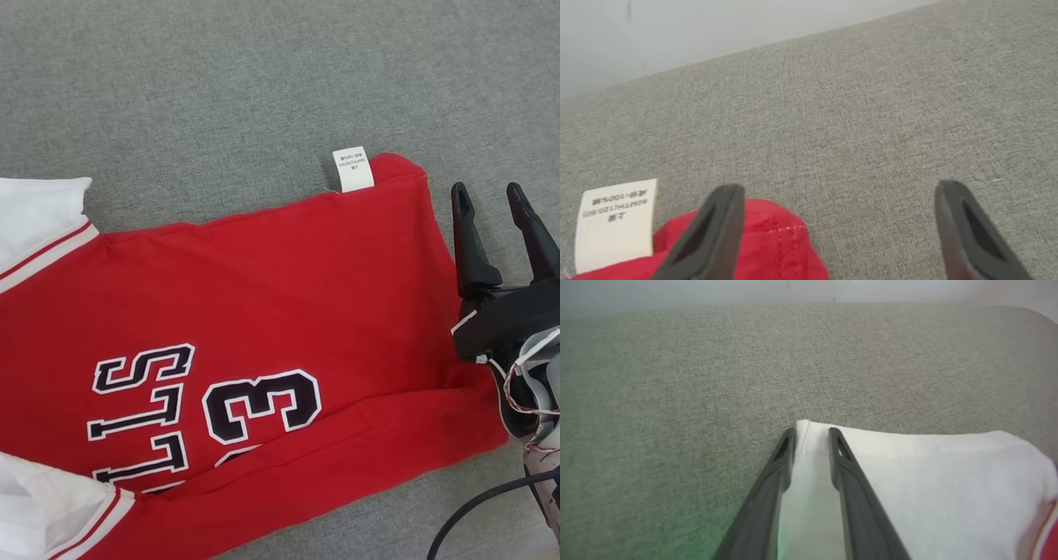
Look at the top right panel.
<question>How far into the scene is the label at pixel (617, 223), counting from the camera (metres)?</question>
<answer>0.149 m.</answer>
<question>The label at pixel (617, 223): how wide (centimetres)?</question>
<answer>Approximately 2.5 cm.</answer>
